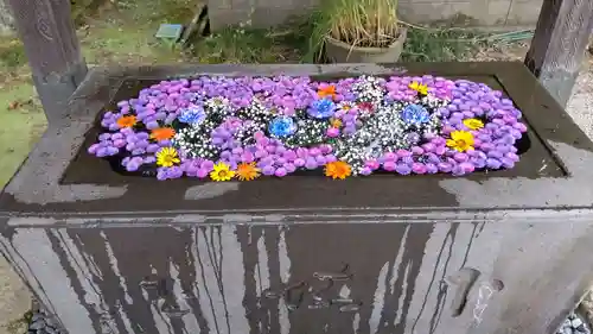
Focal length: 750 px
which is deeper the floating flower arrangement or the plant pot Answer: the plant pot
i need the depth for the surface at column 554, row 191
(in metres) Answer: about 1.59 m
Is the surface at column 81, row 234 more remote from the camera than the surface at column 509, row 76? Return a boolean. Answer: false
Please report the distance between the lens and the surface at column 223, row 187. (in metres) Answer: about 1.61 m
